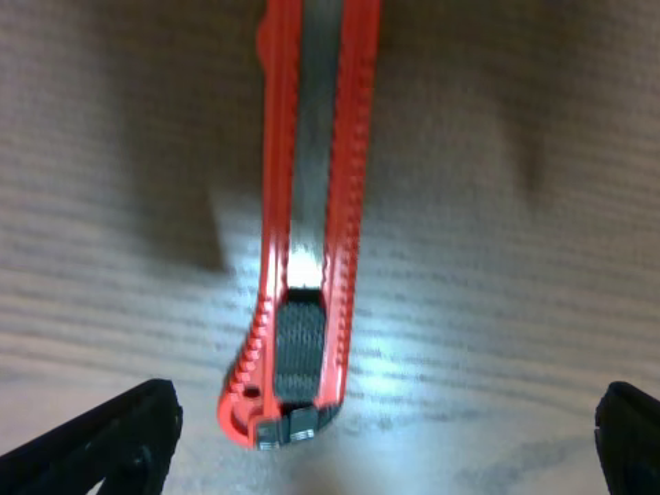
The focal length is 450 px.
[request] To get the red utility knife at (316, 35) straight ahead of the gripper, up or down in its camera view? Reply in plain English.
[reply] Looks like up.
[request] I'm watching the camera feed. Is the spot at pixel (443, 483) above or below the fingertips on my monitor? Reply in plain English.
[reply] In the camera image, the spot at pixel (443, 483) is below the fingertips.
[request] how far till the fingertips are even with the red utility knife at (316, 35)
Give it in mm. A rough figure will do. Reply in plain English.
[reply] Close to 41 millimeters.
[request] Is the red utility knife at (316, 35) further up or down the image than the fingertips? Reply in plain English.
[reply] In the image, the red utility knife at (316, 35) appears further up.
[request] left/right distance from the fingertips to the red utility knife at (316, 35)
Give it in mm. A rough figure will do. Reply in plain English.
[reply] 14 millimeters left or so.
